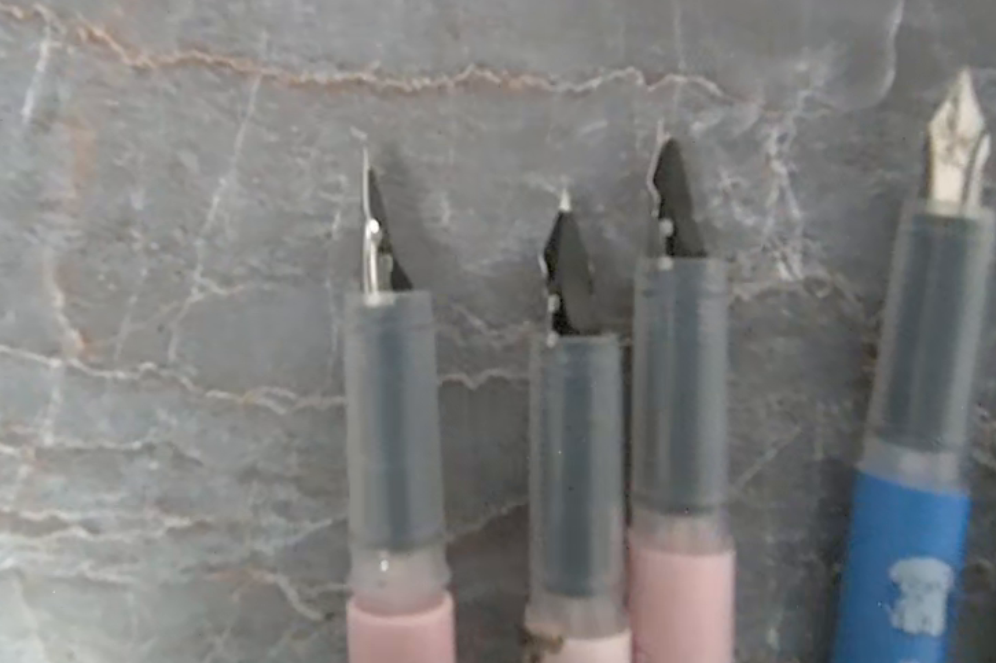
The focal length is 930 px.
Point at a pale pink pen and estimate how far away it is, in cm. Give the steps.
Pixel: (677, 470)
Edge pixels: (628, 600), (732, 600)
Apparent span = 732 − 628 = 104 px
Physical span ≈ 1.1 cm
Depth = focal length × physical span / apparent span = 930 × 1.1 / 104 = 9.8 cm
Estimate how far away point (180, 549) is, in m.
0.11
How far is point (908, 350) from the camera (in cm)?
10.9
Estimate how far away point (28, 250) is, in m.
0.11
